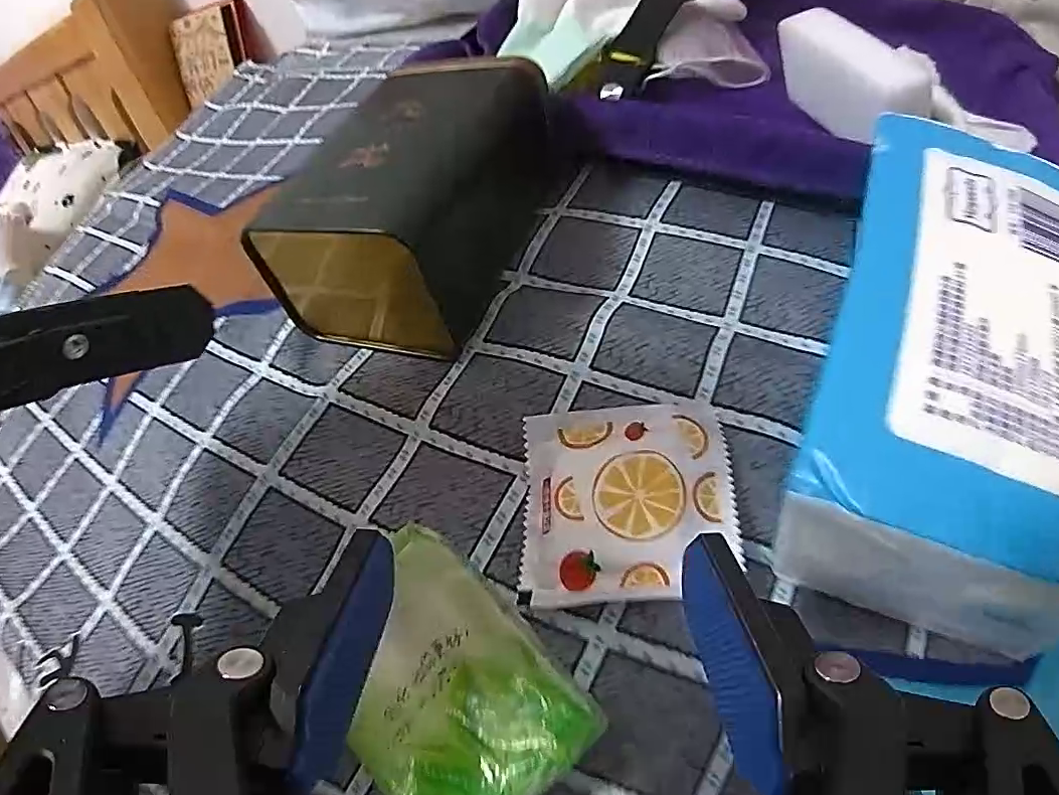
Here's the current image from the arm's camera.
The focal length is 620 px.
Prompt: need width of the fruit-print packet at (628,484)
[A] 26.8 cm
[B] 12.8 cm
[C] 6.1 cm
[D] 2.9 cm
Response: [C]

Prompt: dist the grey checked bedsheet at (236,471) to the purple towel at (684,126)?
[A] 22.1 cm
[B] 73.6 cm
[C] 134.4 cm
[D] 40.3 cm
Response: [A]

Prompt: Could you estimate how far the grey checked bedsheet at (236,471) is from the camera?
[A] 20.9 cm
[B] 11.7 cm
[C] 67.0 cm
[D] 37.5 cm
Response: [A]

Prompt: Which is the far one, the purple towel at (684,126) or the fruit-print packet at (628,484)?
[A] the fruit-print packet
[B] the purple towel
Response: [B]

